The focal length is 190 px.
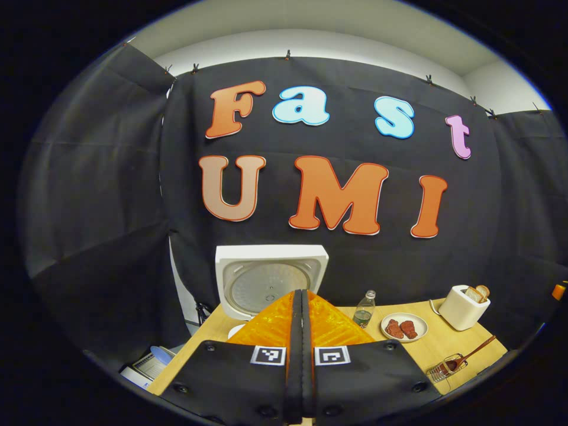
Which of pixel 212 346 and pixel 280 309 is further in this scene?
pixel 280 309

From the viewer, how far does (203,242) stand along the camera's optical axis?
0.90m

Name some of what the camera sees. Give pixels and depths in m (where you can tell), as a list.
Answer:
- wire chopstick holder [442,370]
- upright lid [271,277]: 0.381 m
- wooden spoon [475,349]

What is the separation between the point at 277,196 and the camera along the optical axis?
73.1cm

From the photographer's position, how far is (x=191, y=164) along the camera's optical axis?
83.0 centimetres

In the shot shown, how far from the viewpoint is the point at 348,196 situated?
676mm

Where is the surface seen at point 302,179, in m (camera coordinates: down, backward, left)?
(-0.143, -0.699, -0.067)

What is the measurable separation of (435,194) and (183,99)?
4.472 ft

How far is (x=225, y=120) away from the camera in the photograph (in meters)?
0.73

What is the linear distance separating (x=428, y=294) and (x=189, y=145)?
1.48 meters

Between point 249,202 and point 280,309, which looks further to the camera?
point 249,202

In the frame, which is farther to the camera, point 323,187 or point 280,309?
point 323,187

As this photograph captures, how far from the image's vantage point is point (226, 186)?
2.544ft

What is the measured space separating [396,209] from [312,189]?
13.92 inches

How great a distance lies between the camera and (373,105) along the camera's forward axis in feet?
1.99

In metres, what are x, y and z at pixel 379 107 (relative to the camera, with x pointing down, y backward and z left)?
(-0.504, -0.601, -0.389)

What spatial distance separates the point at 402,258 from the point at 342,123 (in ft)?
2.24

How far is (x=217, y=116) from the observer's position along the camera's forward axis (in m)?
0.73
